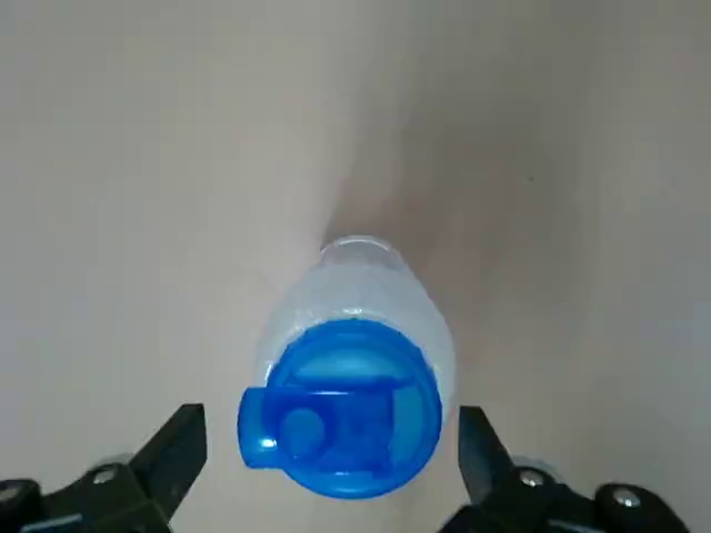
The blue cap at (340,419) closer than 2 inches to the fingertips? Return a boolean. true
